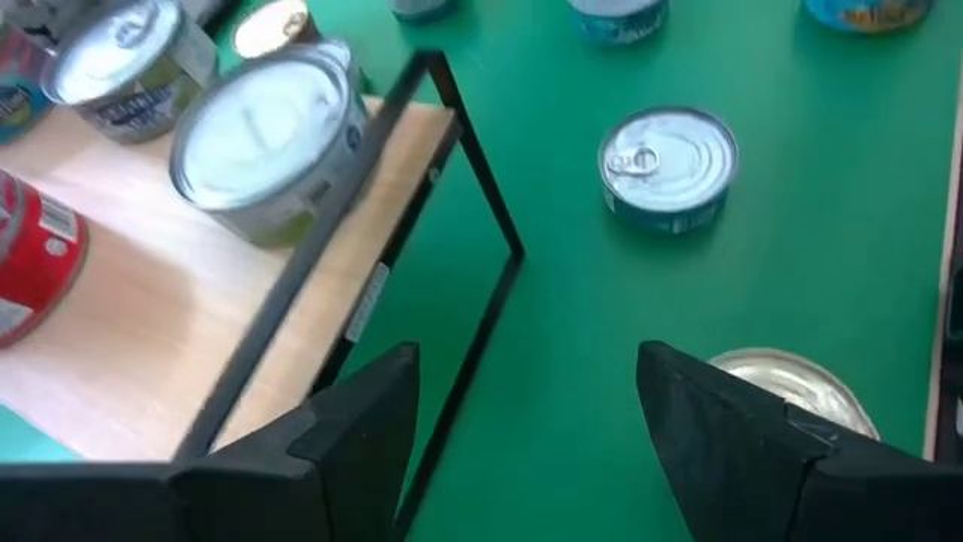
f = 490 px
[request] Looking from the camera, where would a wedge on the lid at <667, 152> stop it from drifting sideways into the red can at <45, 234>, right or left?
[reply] Left.
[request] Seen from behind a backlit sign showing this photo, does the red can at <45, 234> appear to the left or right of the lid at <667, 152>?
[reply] Right.
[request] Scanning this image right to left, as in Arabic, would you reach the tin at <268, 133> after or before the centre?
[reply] After.
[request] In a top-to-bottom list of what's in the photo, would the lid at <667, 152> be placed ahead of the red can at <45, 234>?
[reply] Yes.
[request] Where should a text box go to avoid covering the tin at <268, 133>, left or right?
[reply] Right.
